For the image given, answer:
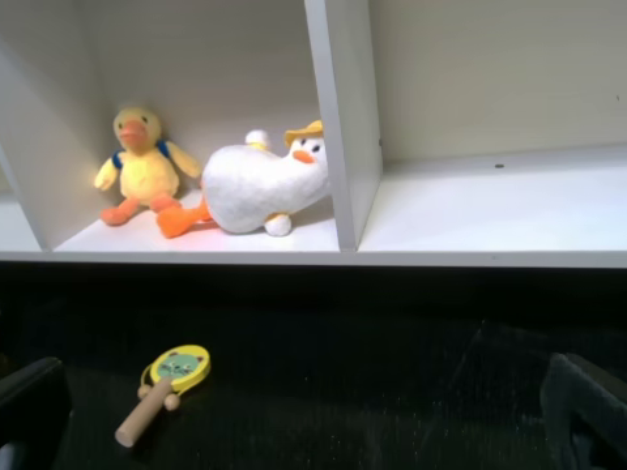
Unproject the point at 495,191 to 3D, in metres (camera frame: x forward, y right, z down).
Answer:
(0.380, 0.154, -0.037)

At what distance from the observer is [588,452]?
83 mm

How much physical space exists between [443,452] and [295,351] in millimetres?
137

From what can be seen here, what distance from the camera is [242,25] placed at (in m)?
0.430

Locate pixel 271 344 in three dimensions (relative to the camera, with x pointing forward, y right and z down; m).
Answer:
(0.371, -0.038, 0.095)

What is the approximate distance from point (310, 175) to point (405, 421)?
0.188 metres

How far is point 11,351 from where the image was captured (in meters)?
0.414

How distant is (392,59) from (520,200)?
0.618ft

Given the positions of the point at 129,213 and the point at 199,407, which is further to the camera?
the point at 129,213

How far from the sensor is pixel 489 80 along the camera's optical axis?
42.9 centimetres

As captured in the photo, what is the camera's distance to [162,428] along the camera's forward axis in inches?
11.91

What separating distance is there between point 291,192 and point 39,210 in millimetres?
262

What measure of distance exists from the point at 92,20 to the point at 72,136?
13.5 centimetres

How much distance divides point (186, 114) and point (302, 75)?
14.5cm

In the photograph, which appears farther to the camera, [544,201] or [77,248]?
[77,248]

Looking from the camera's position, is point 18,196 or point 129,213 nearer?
point 18,196

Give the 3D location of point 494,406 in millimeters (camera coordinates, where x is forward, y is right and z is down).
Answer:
(288, 117, 112)

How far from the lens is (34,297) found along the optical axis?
20.13 inches

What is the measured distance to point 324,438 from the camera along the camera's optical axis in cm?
28.1

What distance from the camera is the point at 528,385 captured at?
11.81 inches

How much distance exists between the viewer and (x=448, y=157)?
18.63 inches

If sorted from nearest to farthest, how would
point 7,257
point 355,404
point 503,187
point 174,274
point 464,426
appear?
point 464,426, point 355,404, point 503,187, point 7,257, point 174,274

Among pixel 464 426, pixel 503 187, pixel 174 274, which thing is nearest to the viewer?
pixel 464 426
